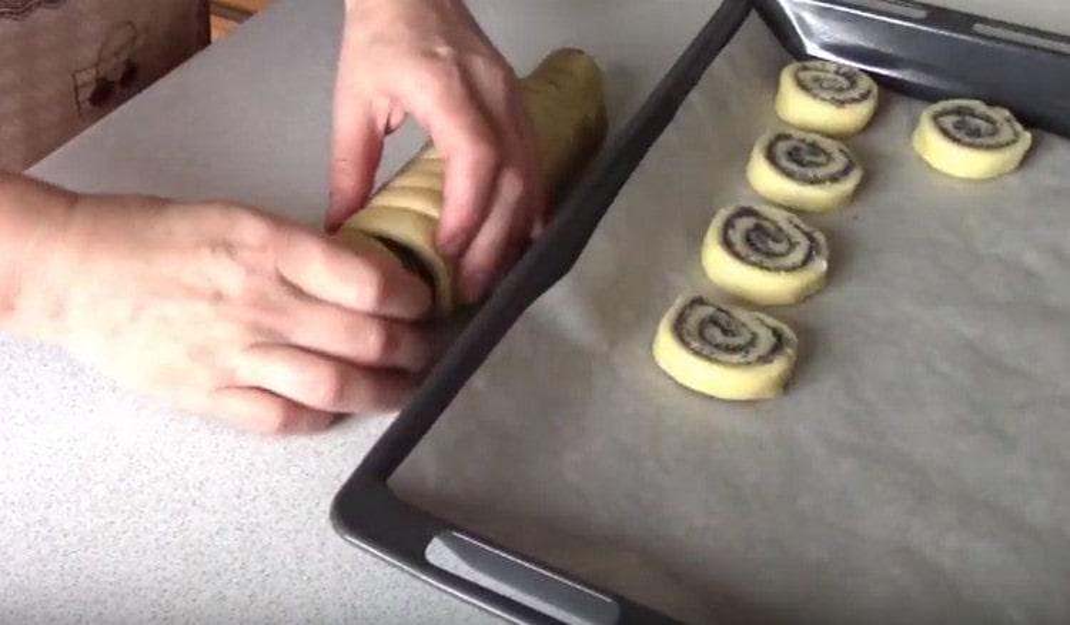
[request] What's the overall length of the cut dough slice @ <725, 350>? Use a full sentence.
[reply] Based on the photo, the length of the cut dough slice @ <725, 350> is estimated at 0.055 m.
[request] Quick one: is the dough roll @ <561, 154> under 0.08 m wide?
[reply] Yep.
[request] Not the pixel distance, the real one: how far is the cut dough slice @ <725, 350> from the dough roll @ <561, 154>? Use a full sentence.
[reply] From the cut dough slice @ <725, 350> to the dough roll @ <561, 154> it is 0.136 m.
